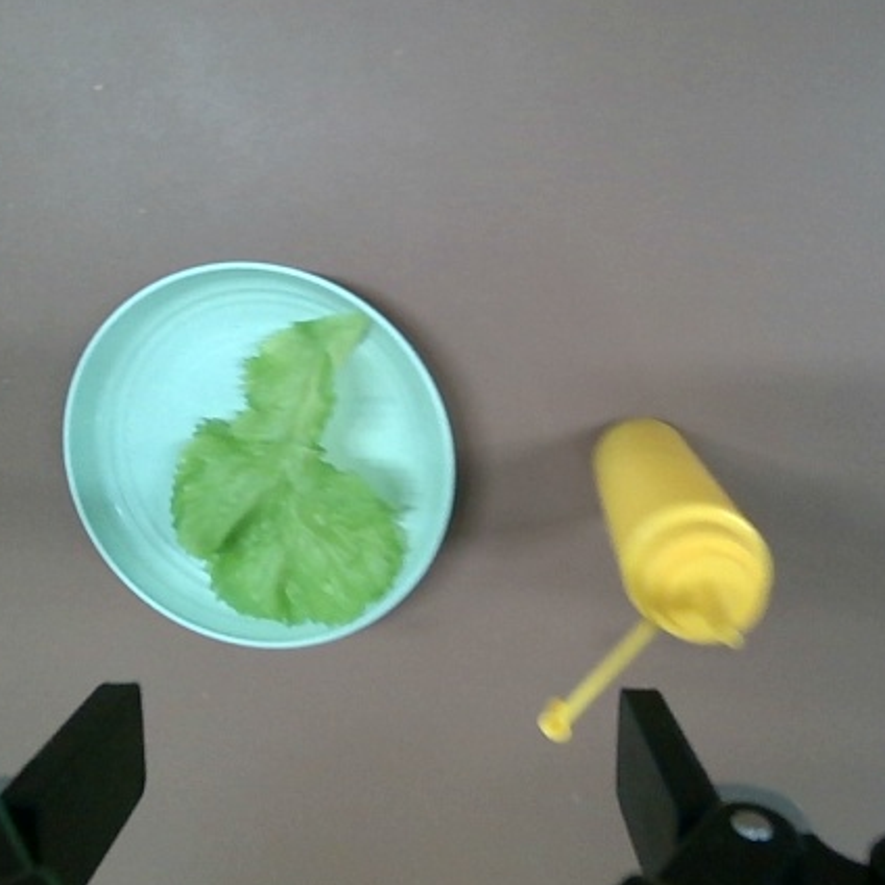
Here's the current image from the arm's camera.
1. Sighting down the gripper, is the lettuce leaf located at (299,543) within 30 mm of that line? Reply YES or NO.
NO
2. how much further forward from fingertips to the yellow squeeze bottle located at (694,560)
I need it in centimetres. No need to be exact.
The yellow squeeze bottle located at (694,560) is 9 cm ahead.
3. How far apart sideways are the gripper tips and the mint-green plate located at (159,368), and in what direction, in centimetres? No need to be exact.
Looks like 13 cm left.
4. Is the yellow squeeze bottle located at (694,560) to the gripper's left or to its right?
Right for the yellow squeeze bottle located at (694,560).
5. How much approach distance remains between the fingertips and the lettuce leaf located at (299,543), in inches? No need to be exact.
10 in in the pointing direction.
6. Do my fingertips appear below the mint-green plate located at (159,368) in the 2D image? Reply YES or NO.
YES.
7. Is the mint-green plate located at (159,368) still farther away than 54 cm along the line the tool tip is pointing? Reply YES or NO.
NO
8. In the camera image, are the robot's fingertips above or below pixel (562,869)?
In the camera image, the robot's fingertips are above pixel (562,869).
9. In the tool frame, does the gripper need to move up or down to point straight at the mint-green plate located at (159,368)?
To aim directly at the mint-green plate located at (159,368), the end effector must shift, in its own frame, up.
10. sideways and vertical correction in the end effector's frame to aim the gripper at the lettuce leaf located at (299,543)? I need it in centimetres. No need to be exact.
The in-plane displacement from the gripper axis to the lettuce leaf located at (299,543) amounts to 6 cm left and 4 cm down.
